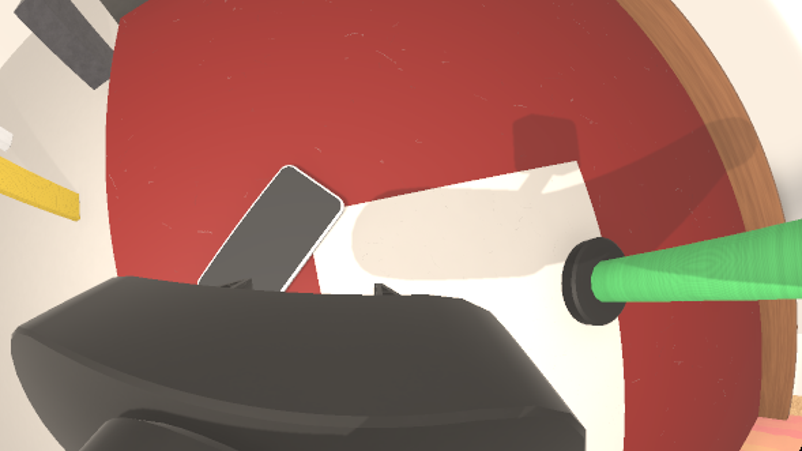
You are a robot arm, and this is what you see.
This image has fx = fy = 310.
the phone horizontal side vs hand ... left
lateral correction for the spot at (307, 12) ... left
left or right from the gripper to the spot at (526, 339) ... right
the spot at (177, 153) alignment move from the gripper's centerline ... 18.3 cm to the left / 7.9 cm up
